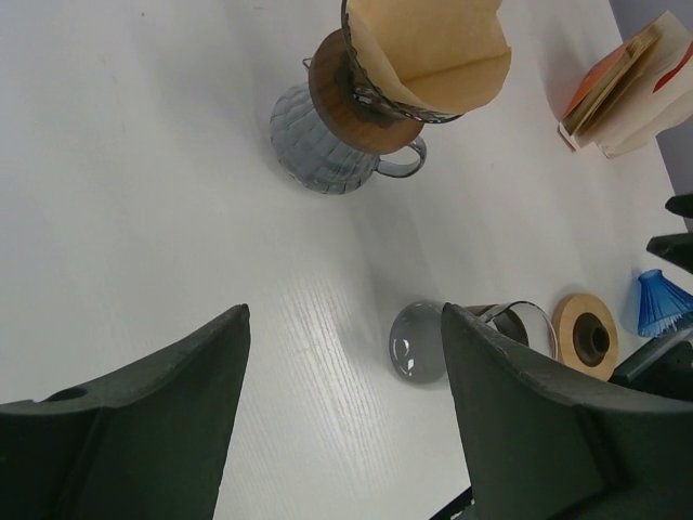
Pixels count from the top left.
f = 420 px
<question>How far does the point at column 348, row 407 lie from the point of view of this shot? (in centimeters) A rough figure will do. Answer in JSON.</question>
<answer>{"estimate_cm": 39}</answer>
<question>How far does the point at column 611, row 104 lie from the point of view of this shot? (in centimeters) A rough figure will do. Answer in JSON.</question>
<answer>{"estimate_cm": 59}</answer>
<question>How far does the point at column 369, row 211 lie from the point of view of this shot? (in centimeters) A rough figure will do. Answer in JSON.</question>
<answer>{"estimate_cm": 43}</answer>
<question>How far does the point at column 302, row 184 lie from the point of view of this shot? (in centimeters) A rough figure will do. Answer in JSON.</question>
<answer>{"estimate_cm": 39}</answer>
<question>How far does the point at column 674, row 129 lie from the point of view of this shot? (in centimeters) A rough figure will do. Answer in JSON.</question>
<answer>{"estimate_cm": 76}</answer>
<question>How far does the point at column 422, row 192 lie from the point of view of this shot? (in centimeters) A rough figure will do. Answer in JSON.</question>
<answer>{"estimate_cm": 47}</answer>
